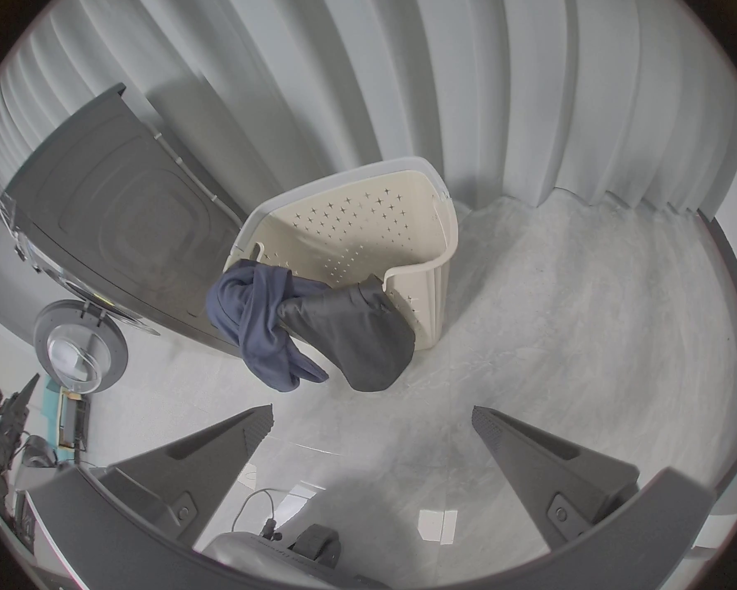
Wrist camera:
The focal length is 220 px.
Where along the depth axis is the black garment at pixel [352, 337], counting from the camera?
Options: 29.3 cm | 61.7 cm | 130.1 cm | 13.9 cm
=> 29.3 cm
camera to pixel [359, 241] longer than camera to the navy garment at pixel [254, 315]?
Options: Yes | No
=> Yes
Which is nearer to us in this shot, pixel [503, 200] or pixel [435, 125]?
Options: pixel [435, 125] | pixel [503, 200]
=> pixel [435, 125]
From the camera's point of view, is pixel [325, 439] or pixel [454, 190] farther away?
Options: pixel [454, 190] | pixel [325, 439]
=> pixel [454, 190]
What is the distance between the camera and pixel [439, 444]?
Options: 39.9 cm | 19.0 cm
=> 39.9 cm
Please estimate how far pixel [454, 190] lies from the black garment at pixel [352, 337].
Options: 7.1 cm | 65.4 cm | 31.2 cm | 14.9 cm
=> 65.4 cm
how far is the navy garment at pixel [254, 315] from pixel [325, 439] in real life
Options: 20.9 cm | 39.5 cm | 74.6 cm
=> 39.5 cm
